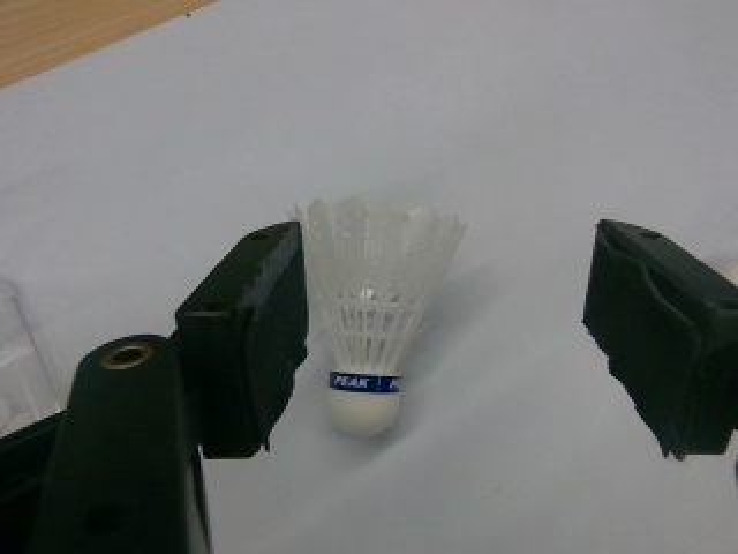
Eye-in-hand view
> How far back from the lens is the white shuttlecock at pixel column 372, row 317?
Approx. 16.9 centimeters.
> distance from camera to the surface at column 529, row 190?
Approx. 22.8 centimeters.
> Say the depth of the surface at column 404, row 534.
Approx. 17.5 centimeters.
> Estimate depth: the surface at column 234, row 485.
Approx. 18.2 centimeters.
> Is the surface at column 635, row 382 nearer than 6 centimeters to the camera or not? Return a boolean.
False
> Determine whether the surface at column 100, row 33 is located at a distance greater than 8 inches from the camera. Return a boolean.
True
